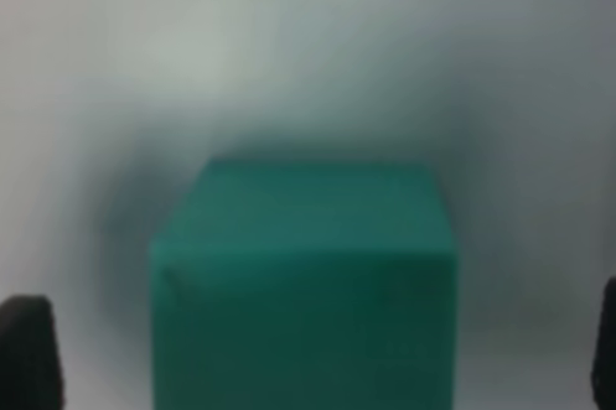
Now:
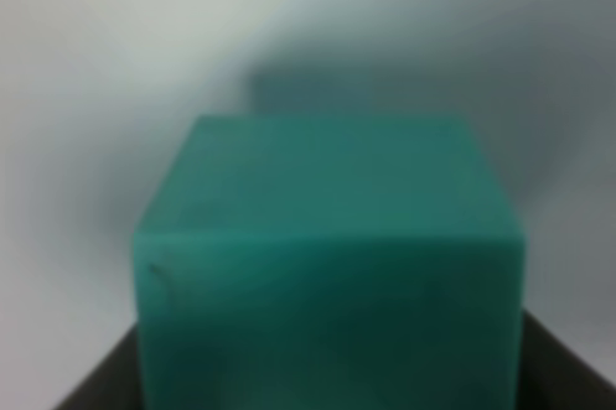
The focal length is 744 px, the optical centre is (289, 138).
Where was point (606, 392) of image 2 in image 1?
on the gripper
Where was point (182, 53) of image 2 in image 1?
out of view
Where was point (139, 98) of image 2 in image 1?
out of view
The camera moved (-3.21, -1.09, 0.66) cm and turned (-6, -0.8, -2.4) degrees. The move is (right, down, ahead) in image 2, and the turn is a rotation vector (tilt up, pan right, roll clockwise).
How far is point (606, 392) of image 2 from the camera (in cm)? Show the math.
Match in image 1: it moves with the camera, so can't triangulate
Estimated depth ~ 8.7 cm
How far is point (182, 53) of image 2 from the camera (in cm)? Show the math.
Match in image 1: out of view, so can't triangulate
Estimated depth ~ 12.8 cm
